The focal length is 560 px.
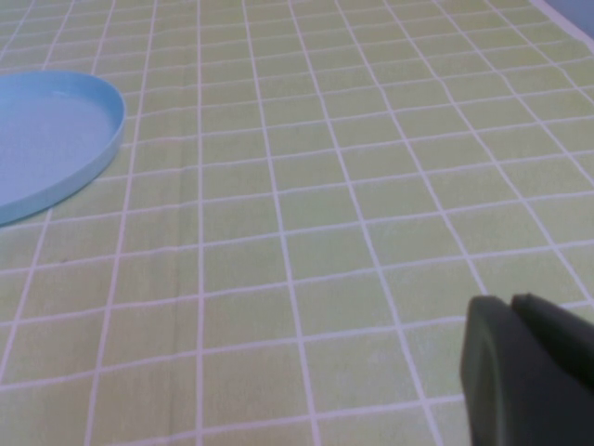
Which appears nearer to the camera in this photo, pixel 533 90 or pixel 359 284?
pixel 359 284

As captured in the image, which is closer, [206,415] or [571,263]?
[206,415]

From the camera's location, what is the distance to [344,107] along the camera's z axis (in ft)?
1.457

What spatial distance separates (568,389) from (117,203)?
330mm

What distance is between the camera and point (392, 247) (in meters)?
0.325

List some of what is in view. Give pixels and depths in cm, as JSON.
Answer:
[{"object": "blue plate", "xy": [46, 139], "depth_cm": 43.5}]

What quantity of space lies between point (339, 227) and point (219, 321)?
0.315 feet

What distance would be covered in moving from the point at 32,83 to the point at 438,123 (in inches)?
13.46

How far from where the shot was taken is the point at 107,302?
0.307 meters

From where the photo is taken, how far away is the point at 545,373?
87mm

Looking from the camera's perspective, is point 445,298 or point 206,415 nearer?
point 206,415

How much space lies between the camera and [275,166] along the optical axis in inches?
15.38

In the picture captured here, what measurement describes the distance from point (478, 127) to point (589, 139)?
7.4 cm

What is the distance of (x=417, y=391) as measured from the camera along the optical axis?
25.5cm

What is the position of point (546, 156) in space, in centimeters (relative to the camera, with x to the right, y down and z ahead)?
(16.8, -5.2, 37.9)

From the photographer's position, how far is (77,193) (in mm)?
381

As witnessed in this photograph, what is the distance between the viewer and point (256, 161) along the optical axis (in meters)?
0.398

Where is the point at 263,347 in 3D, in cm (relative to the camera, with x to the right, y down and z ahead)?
(-1.6, 5.5, 27.8)
